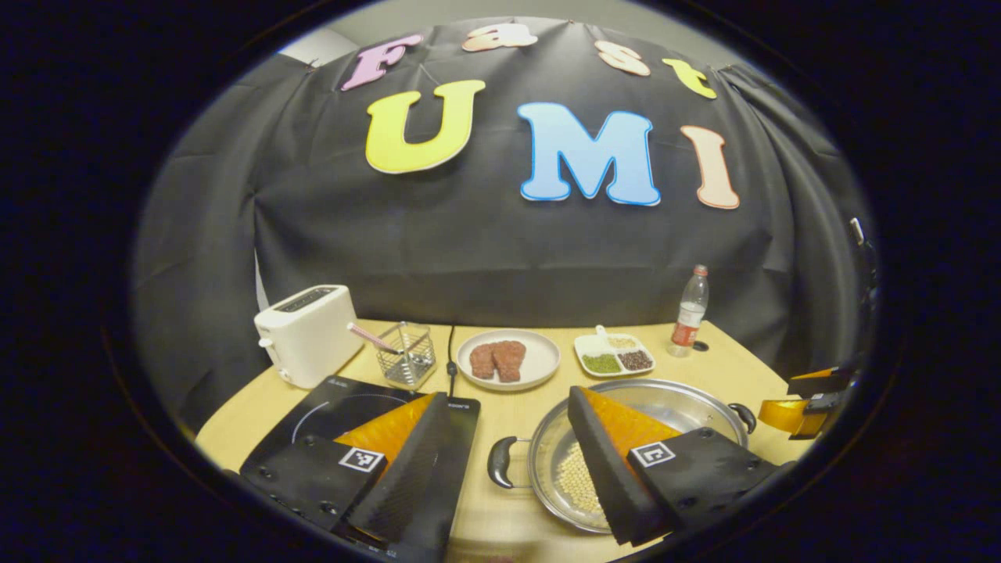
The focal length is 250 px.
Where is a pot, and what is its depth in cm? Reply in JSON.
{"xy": [672, 401], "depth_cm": 27.3}
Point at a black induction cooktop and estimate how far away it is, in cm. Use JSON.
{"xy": [346, 401], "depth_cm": 28.9}
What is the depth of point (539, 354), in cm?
50.8
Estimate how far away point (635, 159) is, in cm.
50.7
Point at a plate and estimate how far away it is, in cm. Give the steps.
Location: (540, 362)
Opposite edges: (456, 360), (560, 360)
Size in the image = 560 − 456 = 104 px
True size ≈ 21.2 cm
Distance from the camera = focal length × true size ÷ size in the image = 250 × 21.2 ÷ 104 = 51.0 cm
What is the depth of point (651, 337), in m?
0.555
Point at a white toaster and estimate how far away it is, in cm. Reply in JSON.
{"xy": [307, 341], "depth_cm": 35.1}
